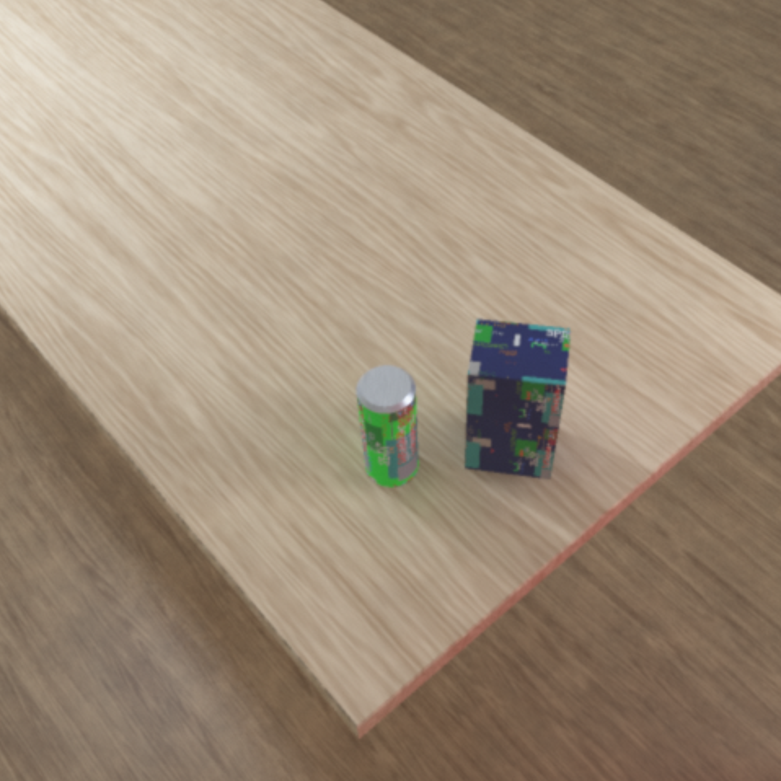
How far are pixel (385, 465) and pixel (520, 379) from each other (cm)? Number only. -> 16.4
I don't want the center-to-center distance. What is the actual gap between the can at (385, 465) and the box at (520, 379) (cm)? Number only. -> 4.5
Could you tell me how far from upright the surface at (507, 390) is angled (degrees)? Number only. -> 0
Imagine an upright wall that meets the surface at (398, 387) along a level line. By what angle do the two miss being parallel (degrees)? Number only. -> 90
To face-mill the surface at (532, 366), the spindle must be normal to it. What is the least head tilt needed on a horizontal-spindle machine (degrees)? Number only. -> 90
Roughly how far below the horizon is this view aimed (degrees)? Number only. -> 53
